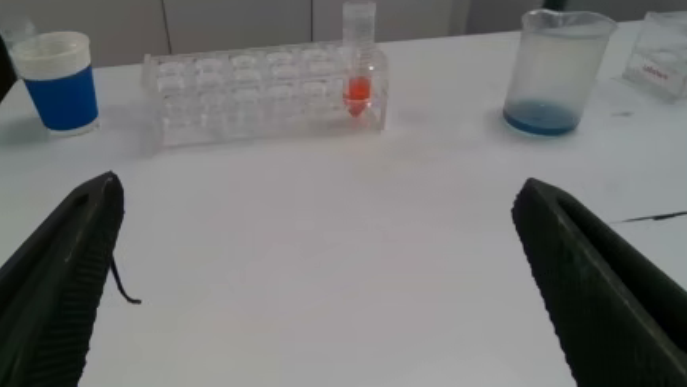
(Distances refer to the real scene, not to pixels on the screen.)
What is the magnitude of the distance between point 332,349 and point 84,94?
1.229 ft

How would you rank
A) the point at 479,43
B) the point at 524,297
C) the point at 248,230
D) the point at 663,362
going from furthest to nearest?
the point at 479,43 > the point at 248,230 > the point at 524,297 > the point at 663,362

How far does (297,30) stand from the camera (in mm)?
1439

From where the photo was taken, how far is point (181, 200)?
43.4cm

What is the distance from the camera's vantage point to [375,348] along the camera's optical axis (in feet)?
1.067

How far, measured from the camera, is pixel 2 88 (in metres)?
2.322

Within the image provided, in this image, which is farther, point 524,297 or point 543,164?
point 543,164

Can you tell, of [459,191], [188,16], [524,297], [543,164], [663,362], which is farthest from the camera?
[188,16]

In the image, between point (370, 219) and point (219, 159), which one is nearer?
point (370, 219)

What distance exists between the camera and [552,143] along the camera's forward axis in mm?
535

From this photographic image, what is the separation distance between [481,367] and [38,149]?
1.494ft

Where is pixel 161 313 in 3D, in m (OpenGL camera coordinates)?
(-0.124, -0.082, -0.334)

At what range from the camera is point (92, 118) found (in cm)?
52.3

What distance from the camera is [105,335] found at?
1.036ft

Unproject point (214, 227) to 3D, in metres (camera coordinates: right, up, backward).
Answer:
(-0.105, -0.028, -0.407)

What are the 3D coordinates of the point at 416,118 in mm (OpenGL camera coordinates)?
(75, 80, -567)

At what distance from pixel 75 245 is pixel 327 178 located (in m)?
0.385

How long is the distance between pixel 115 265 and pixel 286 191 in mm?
159

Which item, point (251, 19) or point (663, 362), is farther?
point (251, 19)

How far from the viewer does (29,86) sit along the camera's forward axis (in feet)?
1.579

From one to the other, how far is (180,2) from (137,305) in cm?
116.9

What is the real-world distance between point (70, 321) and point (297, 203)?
0.356 m

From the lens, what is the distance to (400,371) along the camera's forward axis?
1.026 feet
